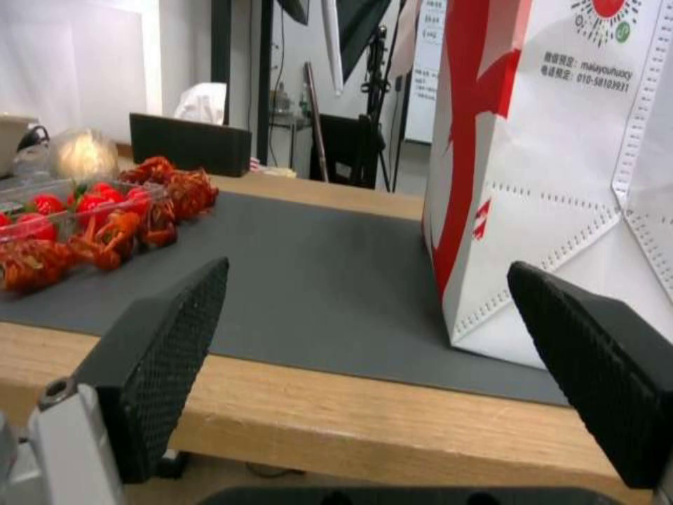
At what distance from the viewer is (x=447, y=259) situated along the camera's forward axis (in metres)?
0.276

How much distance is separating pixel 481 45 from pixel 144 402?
0.260m

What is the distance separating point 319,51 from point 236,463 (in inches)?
109.84

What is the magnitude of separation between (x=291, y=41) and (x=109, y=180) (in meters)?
2.510

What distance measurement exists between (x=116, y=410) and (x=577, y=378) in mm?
110

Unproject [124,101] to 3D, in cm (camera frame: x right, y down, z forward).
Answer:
(-48.1, -26.1, 76.6)

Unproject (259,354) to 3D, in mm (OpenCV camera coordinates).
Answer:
(-52, 49, 225)

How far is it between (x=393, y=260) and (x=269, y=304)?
0.552 ft

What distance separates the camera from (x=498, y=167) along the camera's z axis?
0.714 ft

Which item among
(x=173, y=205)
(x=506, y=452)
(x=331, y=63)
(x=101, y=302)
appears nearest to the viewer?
(x=506, y=452)

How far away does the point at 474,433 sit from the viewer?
0.182 metres

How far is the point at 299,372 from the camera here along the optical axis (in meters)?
0.213

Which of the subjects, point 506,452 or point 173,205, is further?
point 173,205

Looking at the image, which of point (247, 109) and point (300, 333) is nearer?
point (300, 333)

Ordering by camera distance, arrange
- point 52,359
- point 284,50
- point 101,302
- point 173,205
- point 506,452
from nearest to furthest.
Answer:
point 506,452
point 52,359
point 101,302
point 173,205
point 284,50

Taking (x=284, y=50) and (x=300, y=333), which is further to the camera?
(x=284, y=50)

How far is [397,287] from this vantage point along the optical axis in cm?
33.1

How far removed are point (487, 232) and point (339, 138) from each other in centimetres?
261.7

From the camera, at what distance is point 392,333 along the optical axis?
0.261 m

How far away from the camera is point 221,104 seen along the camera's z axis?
2.441 feet

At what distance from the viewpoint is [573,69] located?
202 millimetres

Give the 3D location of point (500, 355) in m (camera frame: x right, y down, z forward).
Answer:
(0.114, 0.052, 0.239)

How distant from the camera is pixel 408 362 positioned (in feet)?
0.754
